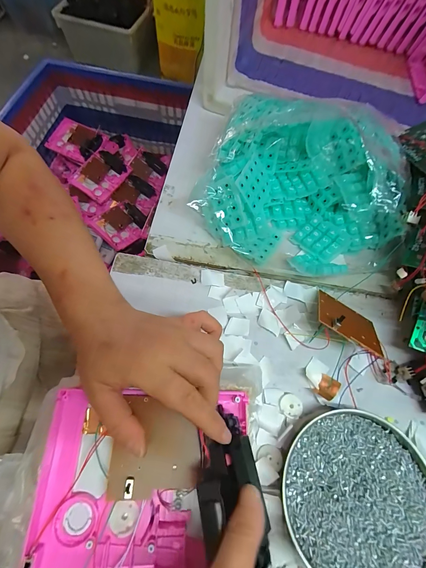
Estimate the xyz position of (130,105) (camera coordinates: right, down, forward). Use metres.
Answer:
(-0.292, -0.629, 0.942)

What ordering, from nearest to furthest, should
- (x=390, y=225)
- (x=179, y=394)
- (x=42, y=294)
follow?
(x=179, y=394)
(x=390, y=225)
(x=42, y=294)

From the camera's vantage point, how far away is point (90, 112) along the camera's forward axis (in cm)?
100.8

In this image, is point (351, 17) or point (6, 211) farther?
point (351, 17)

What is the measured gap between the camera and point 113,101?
0.954 metres

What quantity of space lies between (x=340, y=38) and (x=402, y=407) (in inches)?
25.83

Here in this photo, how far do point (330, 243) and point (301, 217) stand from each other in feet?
0.173

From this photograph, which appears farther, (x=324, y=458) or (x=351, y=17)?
(x=351, y=17)

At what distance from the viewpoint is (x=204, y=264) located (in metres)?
0.330

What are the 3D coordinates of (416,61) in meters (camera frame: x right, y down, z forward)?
(0.381, -0.415, 0.500)

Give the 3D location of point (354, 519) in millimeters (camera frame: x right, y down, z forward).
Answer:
(120, 199, 227)

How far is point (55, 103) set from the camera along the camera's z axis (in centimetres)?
93.6

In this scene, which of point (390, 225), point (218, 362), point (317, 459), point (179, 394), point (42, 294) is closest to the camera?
point (179, 394)

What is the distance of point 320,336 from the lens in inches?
11.92

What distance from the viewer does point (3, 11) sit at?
1614mm

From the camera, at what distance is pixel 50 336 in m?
0.360

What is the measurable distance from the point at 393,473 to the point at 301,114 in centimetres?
37.1

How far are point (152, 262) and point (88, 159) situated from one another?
2.431 feet

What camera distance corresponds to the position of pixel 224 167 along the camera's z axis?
1.058 ft

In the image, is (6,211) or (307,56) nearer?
(6,211)

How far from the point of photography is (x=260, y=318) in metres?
0.311

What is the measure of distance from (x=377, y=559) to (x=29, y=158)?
0.480 meters

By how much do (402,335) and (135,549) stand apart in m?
0.331
